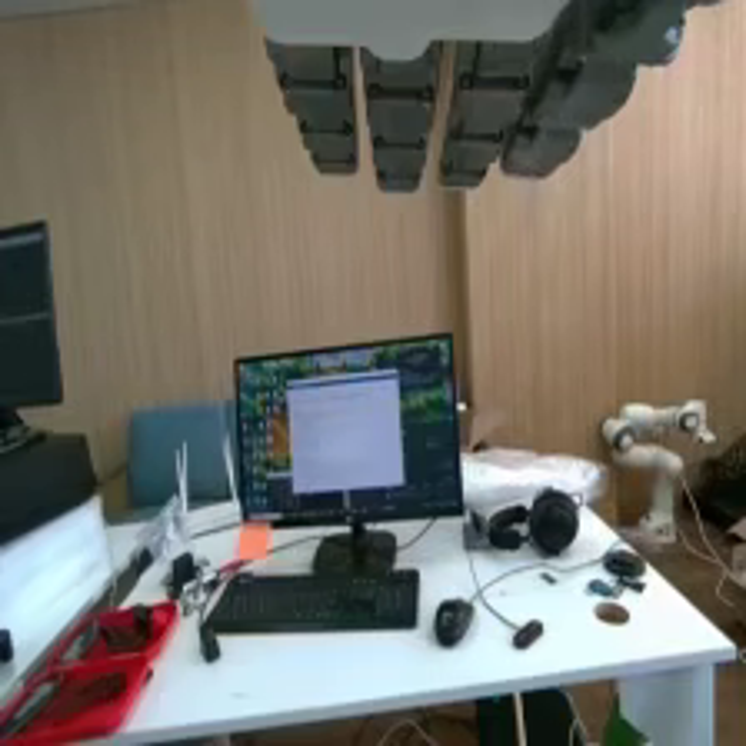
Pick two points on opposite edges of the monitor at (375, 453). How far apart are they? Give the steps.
Actual span ≈ 54.4 cm
Edge pixels: (240, 465), (459, 447)
Span in pixels = √((459 - 240)² + (465 - 447)²) = 220 px
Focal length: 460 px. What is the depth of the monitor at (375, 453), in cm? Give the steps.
Depth = focal length × actual span / span in pixels = 460 × 54.4 / 220 = 113.7 cm
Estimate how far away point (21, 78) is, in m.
2.714
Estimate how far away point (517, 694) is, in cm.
75.4
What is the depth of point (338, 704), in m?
0.742
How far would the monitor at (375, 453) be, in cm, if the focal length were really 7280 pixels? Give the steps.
Depth = focal length × actual span / span in pixels = 7280 × 54.4 / 220 = 1800.1 cm
